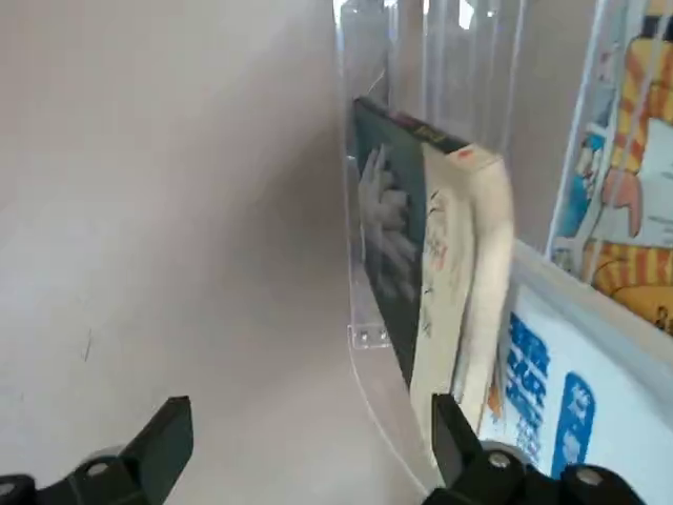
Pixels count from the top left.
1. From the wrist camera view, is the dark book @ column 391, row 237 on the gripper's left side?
No
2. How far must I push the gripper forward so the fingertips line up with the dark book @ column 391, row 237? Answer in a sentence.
Measured along the approach axis, the fingertips are short of the dark book @ column 391, row 237 by 120 millimeters.
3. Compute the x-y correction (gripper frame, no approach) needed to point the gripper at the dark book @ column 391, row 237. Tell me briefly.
Move 44 millimeters to the right and 52 millimeters up.
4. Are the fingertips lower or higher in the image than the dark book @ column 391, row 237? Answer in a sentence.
The fingertips are lower in the image.
